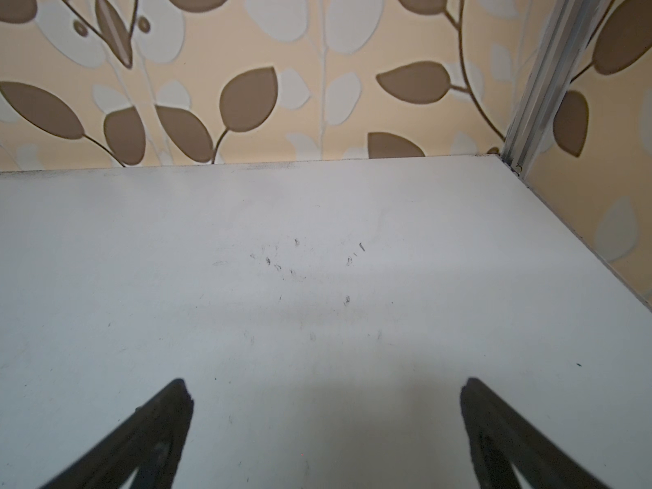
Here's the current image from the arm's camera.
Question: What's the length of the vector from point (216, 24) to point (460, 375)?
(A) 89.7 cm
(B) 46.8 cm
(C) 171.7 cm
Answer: (B) 46.8 cm

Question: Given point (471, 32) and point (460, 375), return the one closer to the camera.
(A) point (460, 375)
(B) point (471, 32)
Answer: (A) point (460, 375)

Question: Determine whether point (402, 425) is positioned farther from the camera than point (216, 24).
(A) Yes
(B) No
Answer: (B) No

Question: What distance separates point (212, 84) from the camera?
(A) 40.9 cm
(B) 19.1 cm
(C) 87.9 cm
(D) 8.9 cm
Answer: (A) 40.9 cm

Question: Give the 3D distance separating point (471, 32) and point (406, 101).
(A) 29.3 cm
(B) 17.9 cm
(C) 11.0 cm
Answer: (C) 11.0 cm

